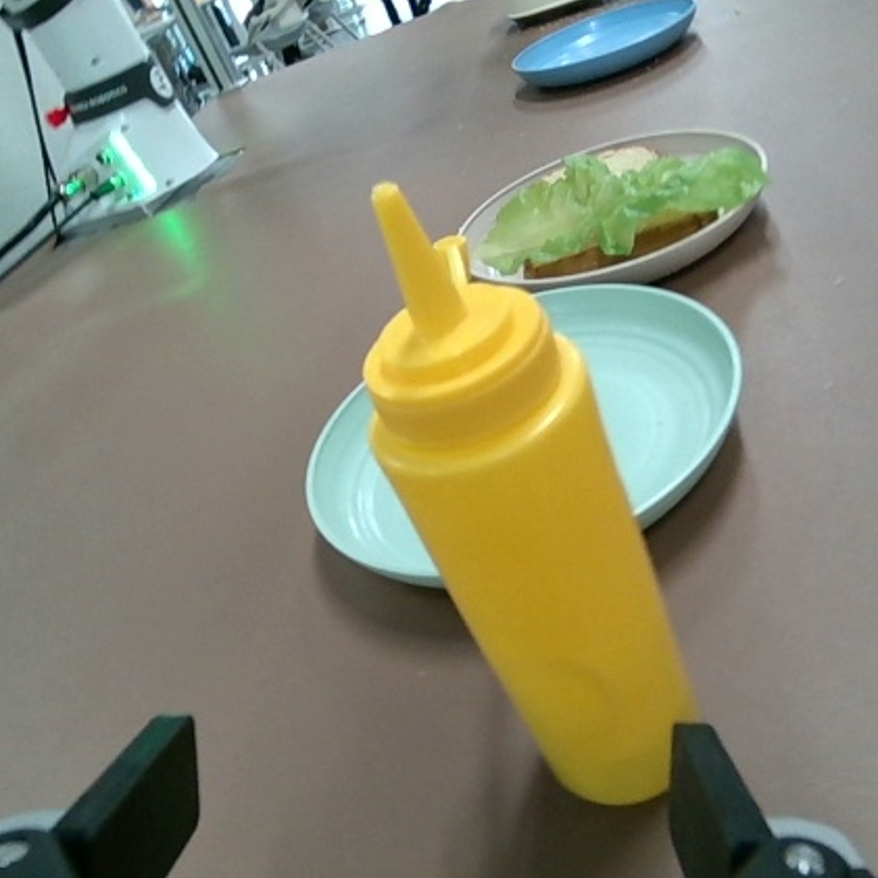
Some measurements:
how far to the bread slice at (668,228) from the fingertips
A rough figure will do. Tell me briefly. Approximately 36 cm.
From the gripper's perspective, how far above or below its aim is the yellow mustard bottle at (486,436)? A rough figure will do. Tell me briefly. 6 cm up in the tool frame.
What translation, sideways and vertical only, points the jaws at the mint-green plate at (664,357)? A rough figure will do. Answer in a sentence. The move is 9 cm right and 8 cm up.
How far do I shift left or right to line up with the lettuce leaf at (595,207)? A rough figure will do. Answer in a sentence. I'd say 7 cm right.
How far is the lettuce leaf at (595,207) displaced vertically from the end effector's aim, in the end effector frame? A rough figure will do. Tell me briefly. Target offset 16 cm up.
Where is the yellow mustard bottle at (486,436) left-right relative to the gripper fingers, and how far? A rough figure will do. Tell me briefly. Close to 1 cm right.
